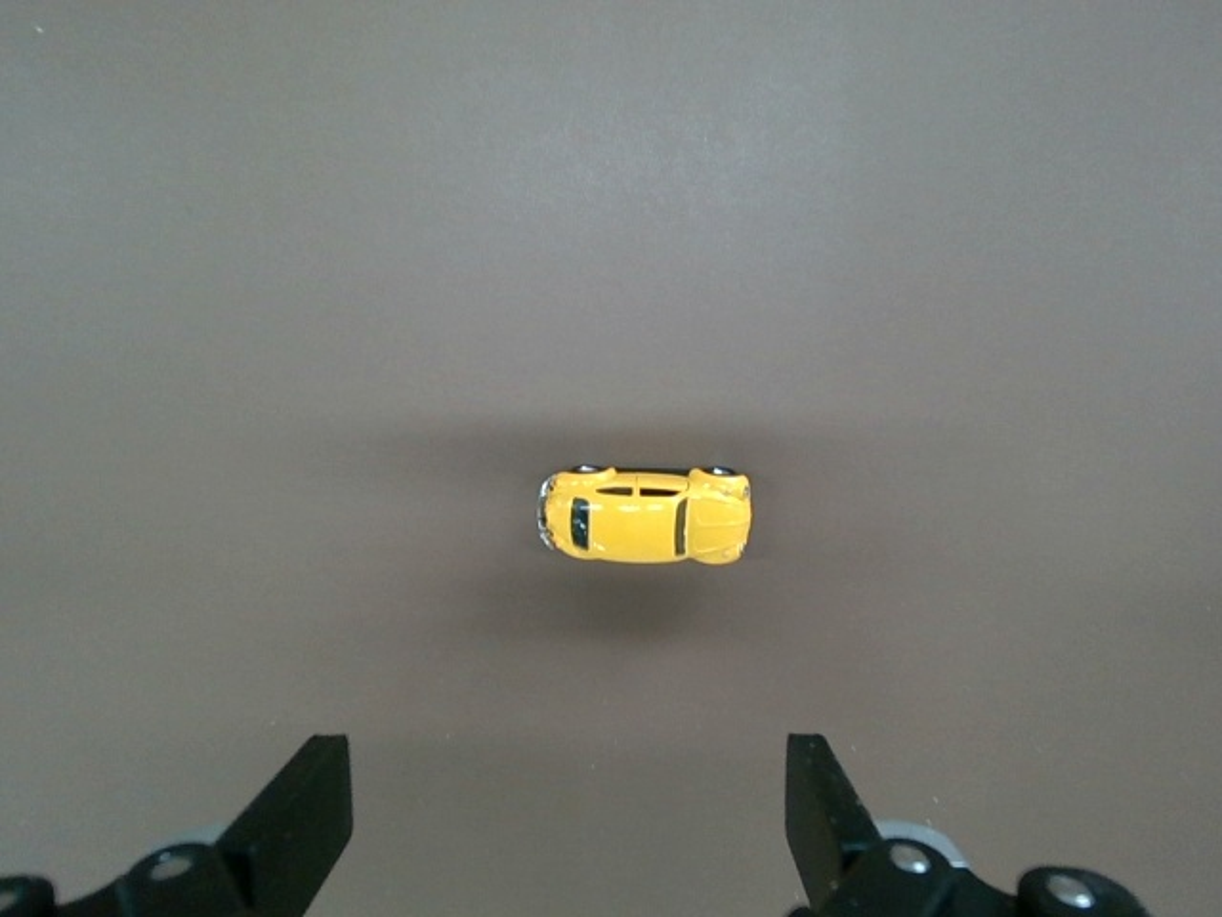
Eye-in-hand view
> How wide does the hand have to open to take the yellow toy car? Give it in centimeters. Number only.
4.6
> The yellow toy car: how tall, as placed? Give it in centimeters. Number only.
3.2
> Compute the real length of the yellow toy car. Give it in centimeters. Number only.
10.9
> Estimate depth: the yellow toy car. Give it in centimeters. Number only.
36.7
